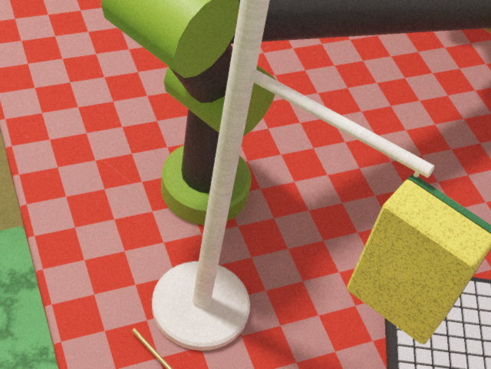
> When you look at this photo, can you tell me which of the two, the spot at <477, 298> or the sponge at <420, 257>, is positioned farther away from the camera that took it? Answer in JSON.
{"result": "spot at <477, 298>"}
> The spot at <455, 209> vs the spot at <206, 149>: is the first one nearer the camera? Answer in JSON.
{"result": true}
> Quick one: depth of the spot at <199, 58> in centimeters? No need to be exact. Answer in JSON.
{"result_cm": 69}
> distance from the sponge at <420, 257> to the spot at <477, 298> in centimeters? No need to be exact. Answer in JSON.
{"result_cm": 40}
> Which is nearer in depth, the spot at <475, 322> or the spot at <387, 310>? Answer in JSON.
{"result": "spot at <387, 310>"}
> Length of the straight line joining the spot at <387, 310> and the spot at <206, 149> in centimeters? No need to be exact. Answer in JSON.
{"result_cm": 33}
